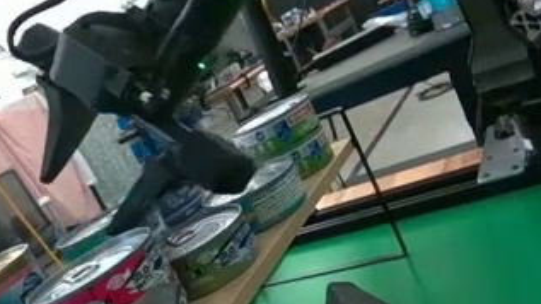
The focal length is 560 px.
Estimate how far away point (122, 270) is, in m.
0.299
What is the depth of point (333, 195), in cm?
86.1
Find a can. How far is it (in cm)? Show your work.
Position in the image: (270, 135)
Edges: (265, 111), (289, 149)
Apparent size = √((289 − 265)² + (149 − 111)²) = 45 px
Real size ≈ 4.2 cm
Depth = focal length × real size ÷ apparent size = 560 × 4.2 ÷ 45 = 52.3 cm
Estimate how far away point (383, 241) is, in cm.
66.8
